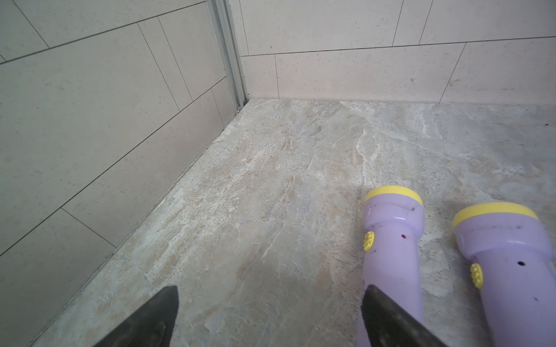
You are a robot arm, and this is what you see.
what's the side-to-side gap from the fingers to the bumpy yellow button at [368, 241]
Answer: 8.0 cm right
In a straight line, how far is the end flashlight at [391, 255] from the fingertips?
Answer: 9.5 cm
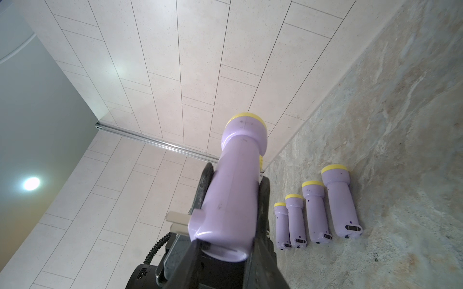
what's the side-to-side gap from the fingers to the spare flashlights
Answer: 20.0 cm right
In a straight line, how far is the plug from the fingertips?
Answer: 2.3 cm
